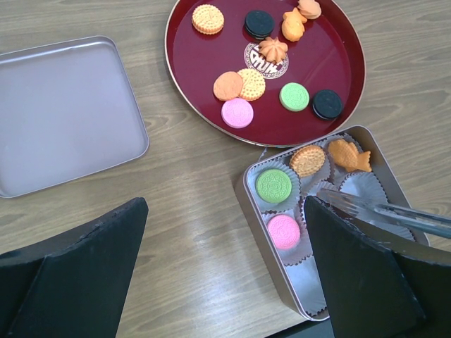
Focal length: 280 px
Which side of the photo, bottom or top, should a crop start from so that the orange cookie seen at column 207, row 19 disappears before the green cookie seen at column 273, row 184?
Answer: top
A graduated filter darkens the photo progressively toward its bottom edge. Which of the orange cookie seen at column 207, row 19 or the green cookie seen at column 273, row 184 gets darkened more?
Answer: the green cookie
